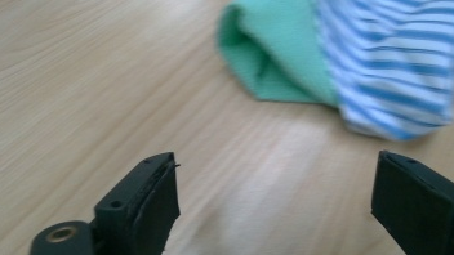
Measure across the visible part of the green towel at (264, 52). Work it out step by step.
Real size ≈ 5.5 cm
Endpoints: (222, 52), (321, 52)
Apparent size = 321 - 222 = 99 px
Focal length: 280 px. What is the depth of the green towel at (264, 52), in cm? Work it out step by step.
Distance = focal length × real size / apparent size = 280 × 5.5 / 99 = 15.6 cm
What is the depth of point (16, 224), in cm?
13.7
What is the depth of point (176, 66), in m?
0.170
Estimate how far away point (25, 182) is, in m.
0.146
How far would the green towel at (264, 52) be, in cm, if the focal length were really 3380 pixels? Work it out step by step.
Distance = focal length × real size / apparent size = 3380 × 5.5 / 99 = 187.8 cm
